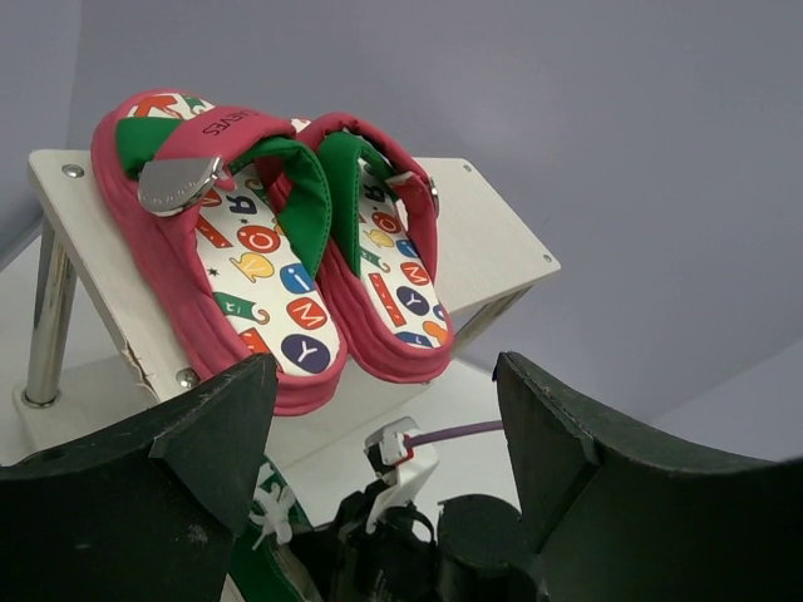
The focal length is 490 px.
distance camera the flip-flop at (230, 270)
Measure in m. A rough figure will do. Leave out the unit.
0.26
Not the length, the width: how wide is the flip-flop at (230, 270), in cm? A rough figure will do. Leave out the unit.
11
